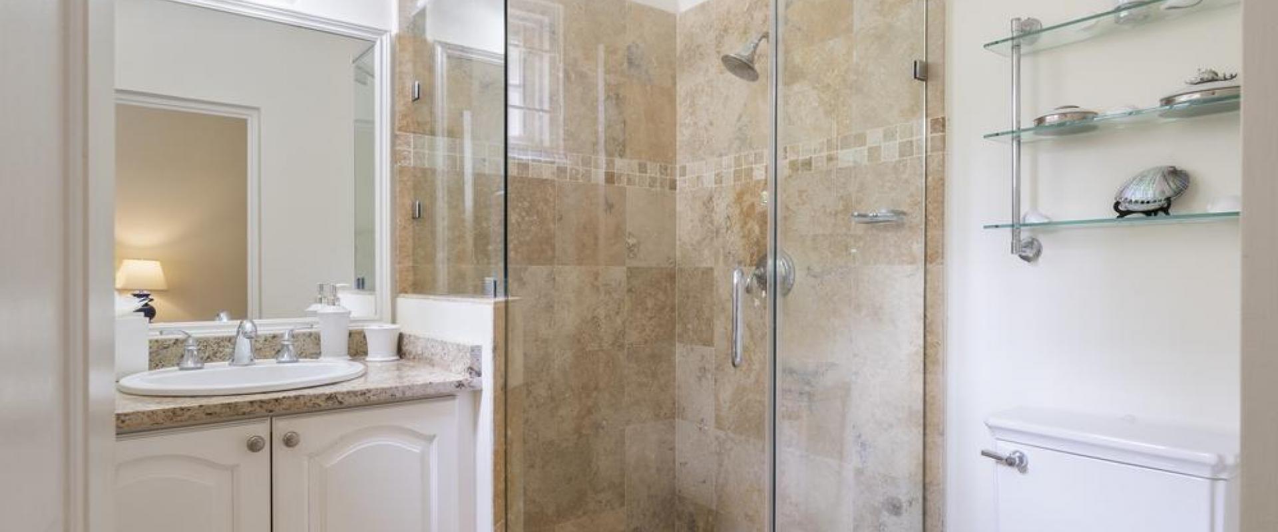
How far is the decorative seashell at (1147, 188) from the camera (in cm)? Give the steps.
Edge pixels: (1115, 193), (1187, 189)
Actual span ≈ 14.6 cm
Span in the image = √((1187 - 1115)² + (193 - 189)²) = 72 px
Focal length ≈ 670 px
Depth = focal length × actual span / span in the image = 670 × 14.6 / 72 = 135.9 cm
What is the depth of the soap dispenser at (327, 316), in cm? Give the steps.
Edge pixels: (330, 283), (330, 359)
Actual span ≈ 25.0 cm
Span in the image = 359 - 283 = 76 px
Depth = focal length × actual span / span in the image = 670 × 25.0 / 76 = 220.4 cm
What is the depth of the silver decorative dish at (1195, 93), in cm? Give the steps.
Edge pixels: (1159, 100), (1240, 86)
Actual span ≈ 15.8 cm
Span in the image = √((1240 - 1159)² + (100 - 86)²) = 82 px
Depth = focal length × actual span / span in the image = 670 × 15.8 / 82 = 129.1 cm
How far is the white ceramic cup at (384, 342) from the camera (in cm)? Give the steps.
Edge pixels: (382, 323), (382, 361)
Actual span ≈ 12.3 cm
Span in the image = 361 - 323 = 38 px
Depth = focal length × actual span / span in the image = 670 × 12.3 / 38 = 216.9 cm
